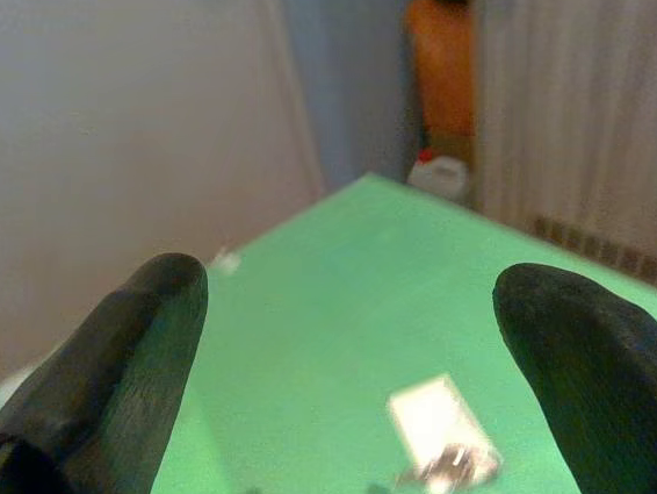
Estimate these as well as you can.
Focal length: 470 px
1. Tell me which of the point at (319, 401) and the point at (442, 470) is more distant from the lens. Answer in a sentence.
The farther one is the point at (319, 401).
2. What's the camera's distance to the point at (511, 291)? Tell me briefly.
Looks like 9.5 cm.
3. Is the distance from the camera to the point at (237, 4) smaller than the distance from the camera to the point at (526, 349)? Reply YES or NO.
NO
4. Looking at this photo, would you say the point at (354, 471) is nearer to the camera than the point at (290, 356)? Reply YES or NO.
YES
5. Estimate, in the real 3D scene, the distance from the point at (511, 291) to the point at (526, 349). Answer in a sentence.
I get 1.2 cm.
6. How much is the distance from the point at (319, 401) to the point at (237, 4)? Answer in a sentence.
My estimate is 80.1 cm.
